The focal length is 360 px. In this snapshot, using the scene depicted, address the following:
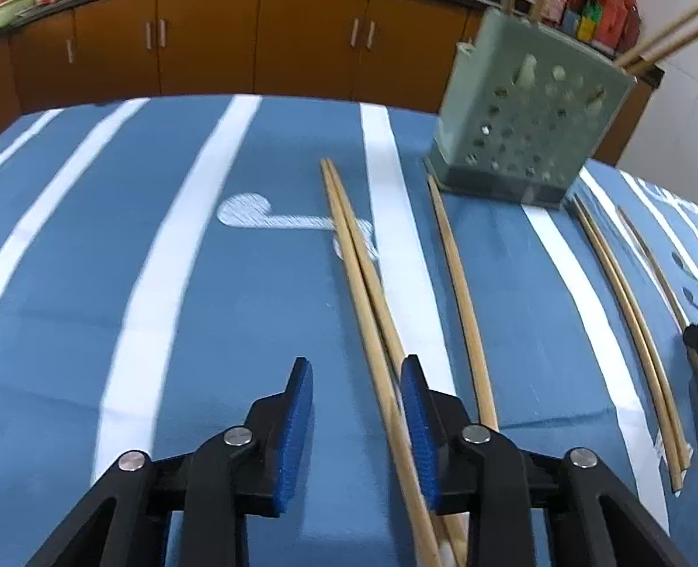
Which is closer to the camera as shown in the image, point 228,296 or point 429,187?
point 228,296

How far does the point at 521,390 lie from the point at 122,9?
150.0cm

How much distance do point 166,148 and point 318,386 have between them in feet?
0.745

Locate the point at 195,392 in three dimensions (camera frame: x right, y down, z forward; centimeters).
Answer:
(-6.4, 4.6, 13.7)

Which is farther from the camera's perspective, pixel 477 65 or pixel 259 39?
pixel 259 39

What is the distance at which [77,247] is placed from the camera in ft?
0.572

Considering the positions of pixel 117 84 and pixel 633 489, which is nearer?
pixel 633 489

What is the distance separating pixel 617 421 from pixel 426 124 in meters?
0.314

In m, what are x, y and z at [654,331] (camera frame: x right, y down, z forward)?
(0.233, 0.038, 0.200)

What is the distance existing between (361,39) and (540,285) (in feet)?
4.021

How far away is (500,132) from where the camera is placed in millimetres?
220

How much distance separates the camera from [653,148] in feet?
4.142

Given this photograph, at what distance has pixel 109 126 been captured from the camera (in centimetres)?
26.8

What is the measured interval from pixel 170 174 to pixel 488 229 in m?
0.230

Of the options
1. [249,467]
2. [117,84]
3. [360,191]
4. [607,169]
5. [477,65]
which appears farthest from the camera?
[117,84]

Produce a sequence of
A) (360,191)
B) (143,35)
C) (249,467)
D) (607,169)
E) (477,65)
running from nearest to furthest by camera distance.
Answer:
(249,467) → (477,65) → (360,191) → (607,169) → (143,35)

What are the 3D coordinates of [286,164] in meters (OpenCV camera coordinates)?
(-0.046, -0.088, 0.254)

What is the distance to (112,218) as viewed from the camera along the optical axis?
0.194 meters

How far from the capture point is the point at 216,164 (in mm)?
243

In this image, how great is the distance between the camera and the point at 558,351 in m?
0.178

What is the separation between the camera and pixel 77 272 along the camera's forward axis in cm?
16.3

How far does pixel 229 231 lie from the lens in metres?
0.201

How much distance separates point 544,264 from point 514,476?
0.654ft
